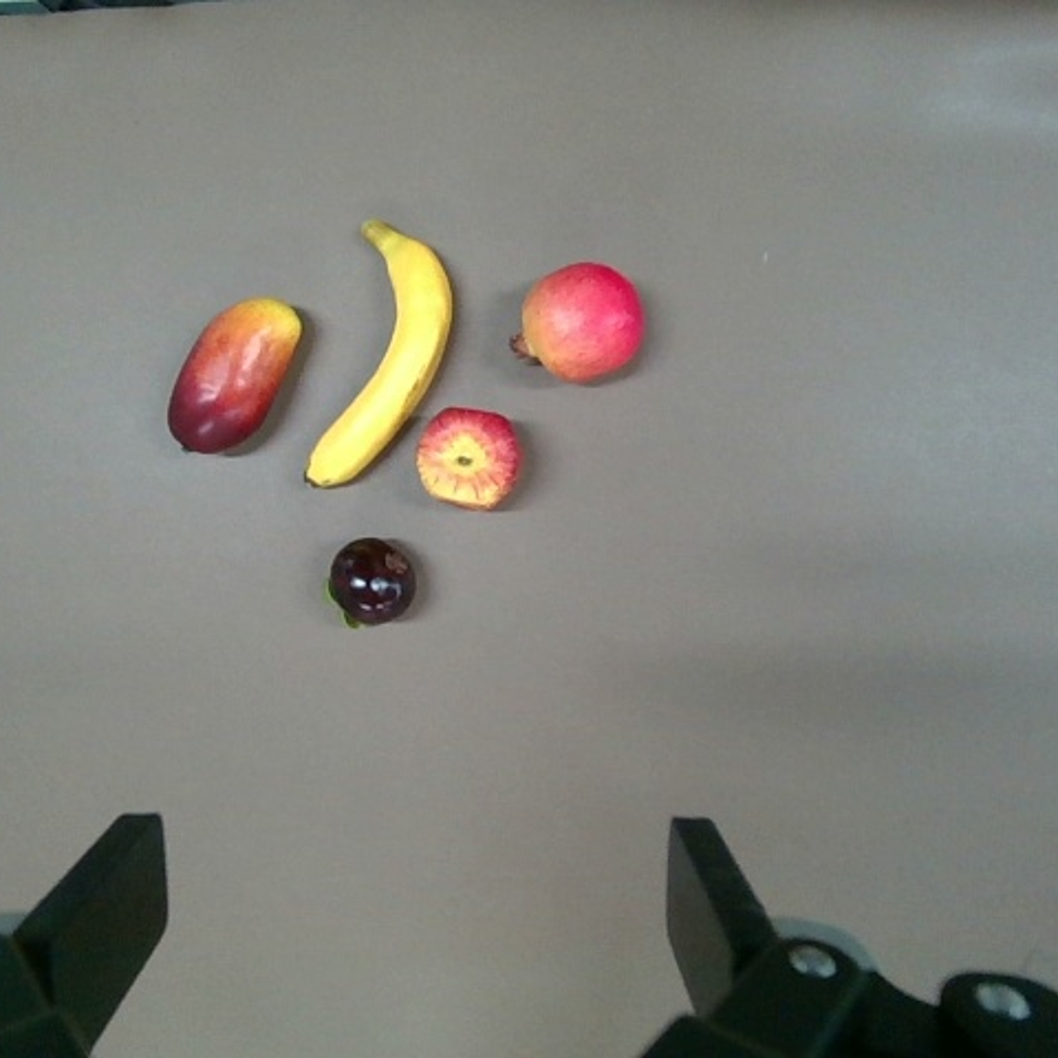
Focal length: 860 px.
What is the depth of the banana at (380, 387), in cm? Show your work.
Real size ≈ 16.4 cm
Endpoints: (361, 472), (414, 240)
Size in pixels = √((414 - 361)² + (472 - 240)²) = 238 px
Distance = focal length × real size / size in pixels = 860 × 16.4 / 238 = 59.3 cm
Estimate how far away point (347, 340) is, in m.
0.623
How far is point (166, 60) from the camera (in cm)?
62.4
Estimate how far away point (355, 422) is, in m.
0.586
